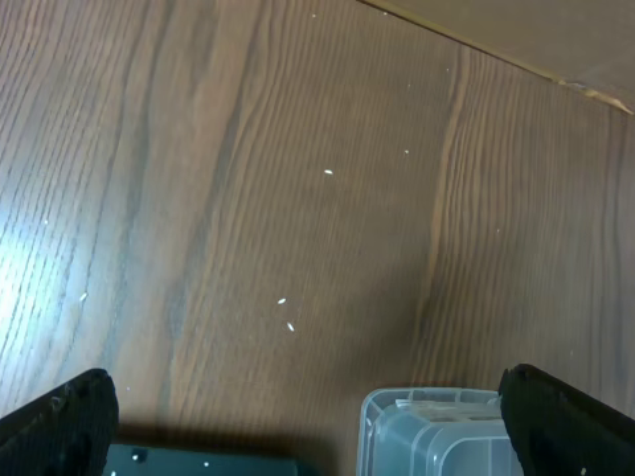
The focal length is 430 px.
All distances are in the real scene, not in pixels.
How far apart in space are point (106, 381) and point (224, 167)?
256mm

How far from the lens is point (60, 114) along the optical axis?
0.980 feet

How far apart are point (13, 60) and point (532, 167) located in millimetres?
447

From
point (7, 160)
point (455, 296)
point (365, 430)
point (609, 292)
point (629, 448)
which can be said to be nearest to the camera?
point (629, 448)

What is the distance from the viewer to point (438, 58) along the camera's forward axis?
1.322ft

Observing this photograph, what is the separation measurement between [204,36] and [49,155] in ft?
0.484

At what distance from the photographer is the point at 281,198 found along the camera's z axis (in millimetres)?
342

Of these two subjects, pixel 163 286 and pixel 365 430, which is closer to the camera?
pixel 163 286

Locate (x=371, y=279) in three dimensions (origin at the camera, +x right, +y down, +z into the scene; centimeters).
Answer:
(4.4, 3.5, 35.9)

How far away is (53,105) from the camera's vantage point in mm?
298

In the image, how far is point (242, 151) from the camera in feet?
1.106

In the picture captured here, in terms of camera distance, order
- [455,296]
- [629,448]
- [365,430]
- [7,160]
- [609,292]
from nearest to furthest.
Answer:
[629,448]
[7,160]
[365,430]
[455,296]
[609,292]

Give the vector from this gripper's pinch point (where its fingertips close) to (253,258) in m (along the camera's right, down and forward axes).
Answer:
(-0.046, -0.018, 0.236)

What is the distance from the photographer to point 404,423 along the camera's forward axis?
1.016 ft

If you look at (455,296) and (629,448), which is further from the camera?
(455,296)

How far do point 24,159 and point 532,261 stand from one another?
43.2 centimetres

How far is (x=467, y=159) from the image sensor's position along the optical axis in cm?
40.2

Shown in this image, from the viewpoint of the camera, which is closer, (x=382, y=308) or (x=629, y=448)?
(x=629, y=448)

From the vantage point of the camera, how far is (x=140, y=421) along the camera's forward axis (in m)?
0.295

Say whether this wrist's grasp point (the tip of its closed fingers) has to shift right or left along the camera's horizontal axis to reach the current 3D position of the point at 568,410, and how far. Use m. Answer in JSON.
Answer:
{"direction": "right", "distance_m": 0.047}

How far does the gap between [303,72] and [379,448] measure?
0.310 m

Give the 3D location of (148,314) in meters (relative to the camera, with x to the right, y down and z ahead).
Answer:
(-0.121, 0.054, 0.303)

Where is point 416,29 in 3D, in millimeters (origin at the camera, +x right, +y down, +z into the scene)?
(91, -193, 399)

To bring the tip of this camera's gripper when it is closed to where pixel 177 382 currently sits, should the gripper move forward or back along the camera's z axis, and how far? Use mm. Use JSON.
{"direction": "forward", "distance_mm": 210}

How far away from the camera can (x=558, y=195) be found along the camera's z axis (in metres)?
0.431

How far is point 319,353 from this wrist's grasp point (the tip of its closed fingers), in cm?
25.1

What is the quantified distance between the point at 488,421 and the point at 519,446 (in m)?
0.246
